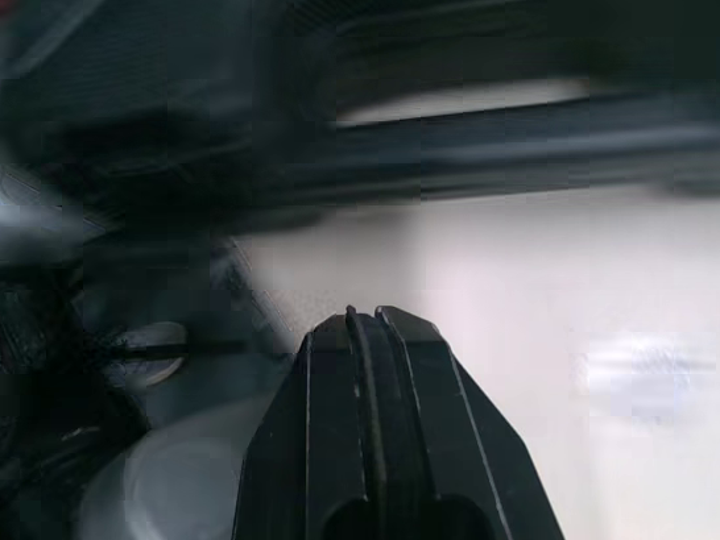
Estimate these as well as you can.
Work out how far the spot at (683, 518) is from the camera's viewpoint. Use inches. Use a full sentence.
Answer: From the lens, the spot at (683, 518) is about 4.6 in away.
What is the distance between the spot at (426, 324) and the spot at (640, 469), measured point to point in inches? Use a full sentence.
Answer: A string stretched from the spot at (426, 324) to the spot at (640, 469) would measure 3.1 in.
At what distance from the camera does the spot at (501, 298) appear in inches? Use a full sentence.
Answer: The range from the camera to the spot at (501, 298) is 5.3 in.
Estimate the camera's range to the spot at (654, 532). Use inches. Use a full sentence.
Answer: The z-distance from the camera to the spot at (654, 532) is 4.7 in.
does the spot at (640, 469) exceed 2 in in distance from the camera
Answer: Yes.
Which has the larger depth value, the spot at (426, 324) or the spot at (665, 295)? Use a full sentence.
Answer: For the spot at (426, 324) versus the spot at (665, 295), the deeper object is the spot at (665, 295).
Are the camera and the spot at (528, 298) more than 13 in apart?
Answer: No.
